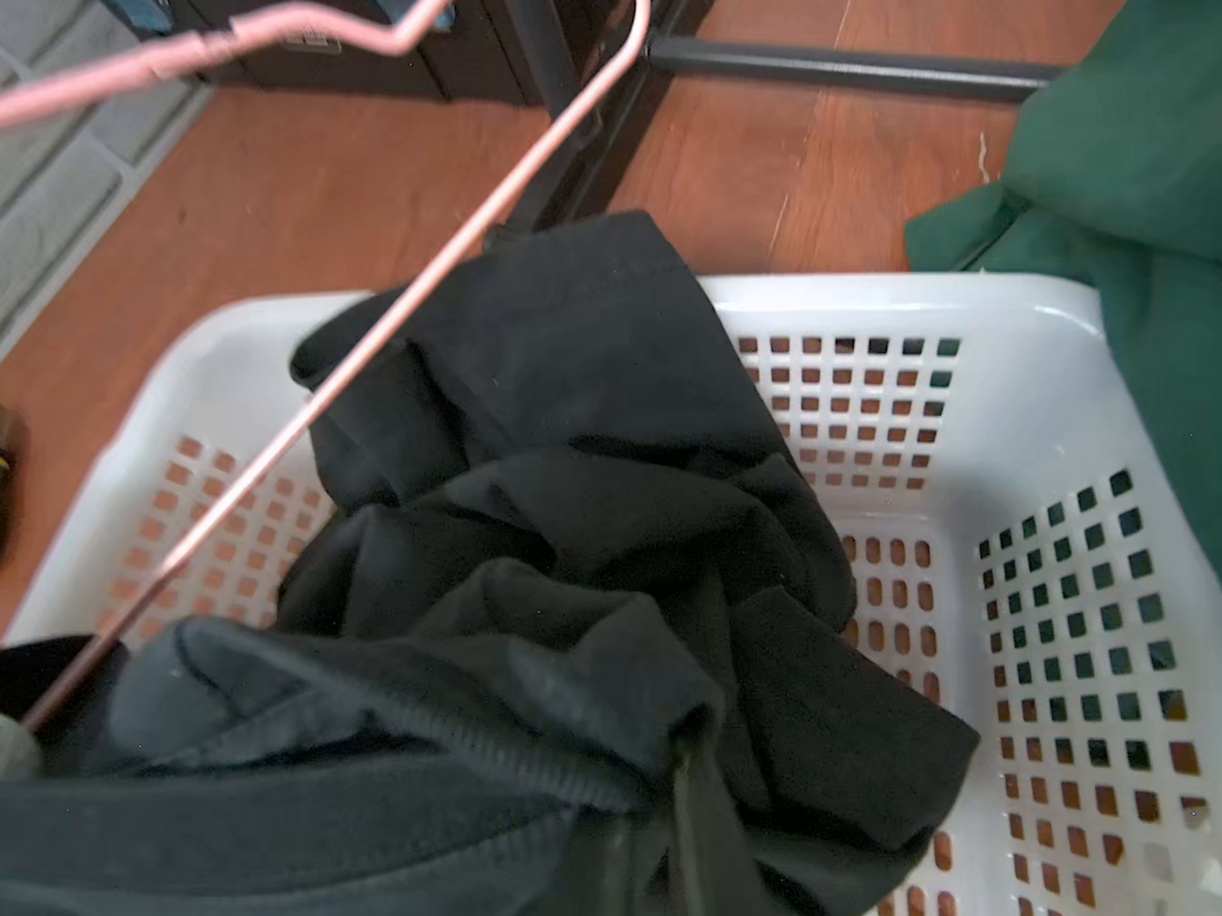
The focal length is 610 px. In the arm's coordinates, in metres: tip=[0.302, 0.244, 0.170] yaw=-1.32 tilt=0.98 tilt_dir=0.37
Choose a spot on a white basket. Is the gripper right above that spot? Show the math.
White basket: at (1145, 839)
Going straight down, the gripper lands at: (734, 771)
Gap right in the image ≈ 0.102 m
Gap up in the image ≈ -0.014 m
Image right, in the arm's axes = (cos(yaw), sin(yaw)) = (cos(-1.32), sin(-1.32)) = (0.248, -0.969)
Image up, in the arm's axes = (-sin(yaw), cos(yaw)) = (0.969, 0.248)
Move = gap right × image right + gap up × image up = 0.102 × (0.248, -0.969) + (-0.014) × (0.969, 0.248) = (0.012, -0.102) m
New position = tip + move = (0.302, 0.244) + (0.012, -0.102) = (0.314, 0.142) m
Distance to move = √(0.012² + (-0.102)²) = 0.103 m
Lined up (within 0.02 m)? 0.103 ≥ 0.02, so no
